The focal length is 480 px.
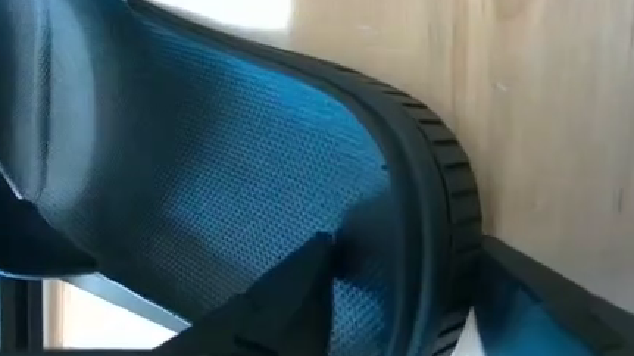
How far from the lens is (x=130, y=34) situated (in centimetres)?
14.1

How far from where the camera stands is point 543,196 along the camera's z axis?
0.099 m

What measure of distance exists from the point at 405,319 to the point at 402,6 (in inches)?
3.03

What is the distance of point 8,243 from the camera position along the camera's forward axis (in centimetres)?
16.1

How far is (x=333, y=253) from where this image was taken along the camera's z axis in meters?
0.103

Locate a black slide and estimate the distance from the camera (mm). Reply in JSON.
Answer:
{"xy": [218, 186], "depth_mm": 128}

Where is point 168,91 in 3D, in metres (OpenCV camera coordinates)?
(-0.041, -0.024, 0.136)

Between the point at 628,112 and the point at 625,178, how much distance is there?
0.013 m

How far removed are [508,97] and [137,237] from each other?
113mm

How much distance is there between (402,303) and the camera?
93 millimetres

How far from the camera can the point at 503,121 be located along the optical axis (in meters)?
0.104

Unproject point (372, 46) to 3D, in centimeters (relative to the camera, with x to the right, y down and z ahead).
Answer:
(1.5, -3.5, 12.7)

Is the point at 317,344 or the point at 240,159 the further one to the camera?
the point at 240,159

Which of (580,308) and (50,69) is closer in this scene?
(580,308)

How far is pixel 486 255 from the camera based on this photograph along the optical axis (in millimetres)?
91

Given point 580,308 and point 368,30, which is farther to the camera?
point 368,30

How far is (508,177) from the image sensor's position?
0.340ft

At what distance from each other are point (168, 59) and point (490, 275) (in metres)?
0.101
